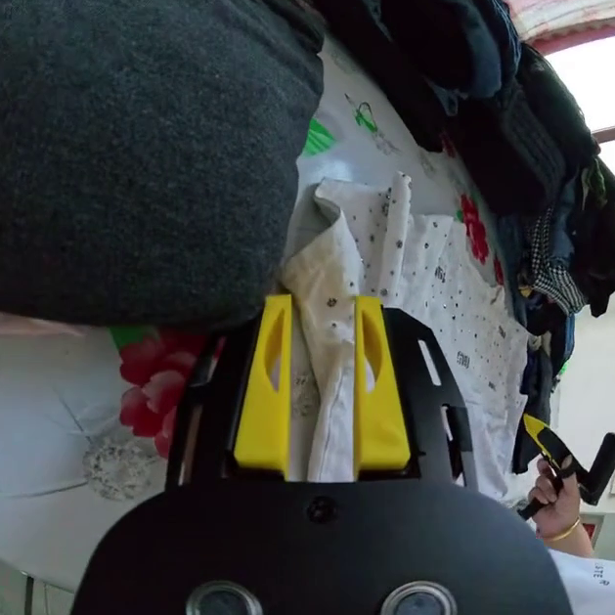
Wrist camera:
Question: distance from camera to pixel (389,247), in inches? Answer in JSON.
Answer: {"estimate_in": 8.7}

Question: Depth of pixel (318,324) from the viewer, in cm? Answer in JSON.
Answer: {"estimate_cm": 18.7}

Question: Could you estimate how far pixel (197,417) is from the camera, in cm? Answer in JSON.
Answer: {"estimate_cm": 7.3}

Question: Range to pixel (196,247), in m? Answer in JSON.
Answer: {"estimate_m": 0.091}

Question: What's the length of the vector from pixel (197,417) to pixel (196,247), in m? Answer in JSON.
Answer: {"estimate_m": 0.055}

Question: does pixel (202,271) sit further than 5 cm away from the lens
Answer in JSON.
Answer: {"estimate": true}

